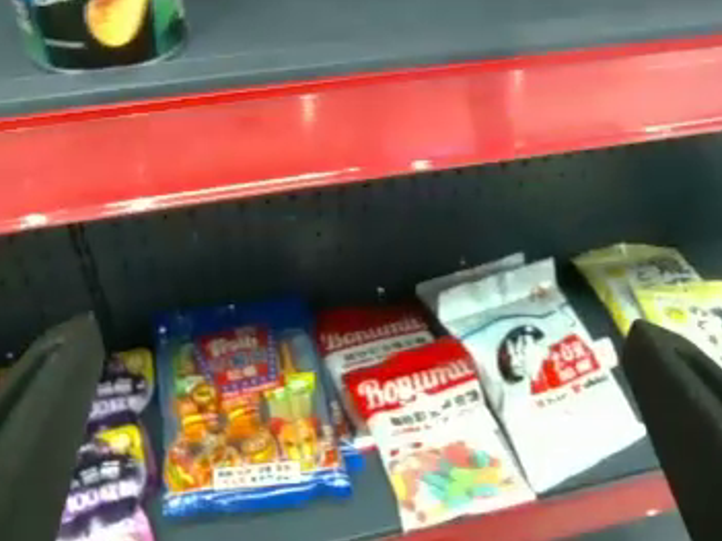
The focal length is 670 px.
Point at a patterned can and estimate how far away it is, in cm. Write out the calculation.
Pixel: (95, 29)
Edge pixels: (23, 29), (184, 29)
Size in pixels = 184 − 23 = 161 px
True size ≈ 6.1 cm
Depth = focal length × true size / size in pixels = 670 × 6.1 / 161 = 25.4 cm
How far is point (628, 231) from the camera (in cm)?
81.6
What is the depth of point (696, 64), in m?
0.293
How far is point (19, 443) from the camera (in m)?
0.097
